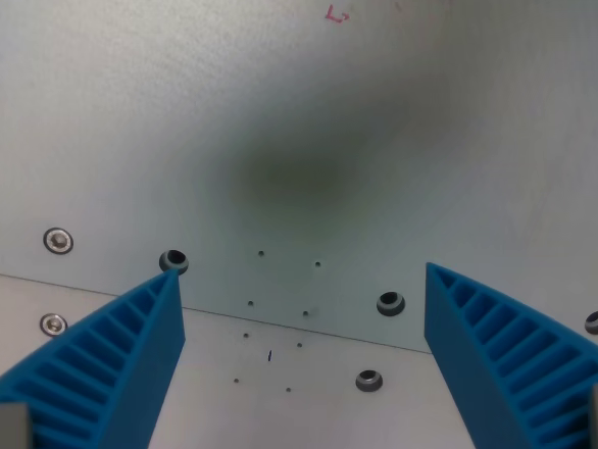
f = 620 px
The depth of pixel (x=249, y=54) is 34.0cm.
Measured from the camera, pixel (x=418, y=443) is 45.4cm away.
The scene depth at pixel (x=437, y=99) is 35.2cm.
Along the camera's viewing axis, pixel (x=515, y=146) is 36.4cm out.
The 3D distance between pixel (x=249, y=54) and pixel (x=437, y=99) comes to 10.7cm.
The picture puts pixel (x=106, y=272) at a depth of 39.2cm.
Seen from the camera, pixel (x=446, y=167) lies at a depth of 36.8cm.
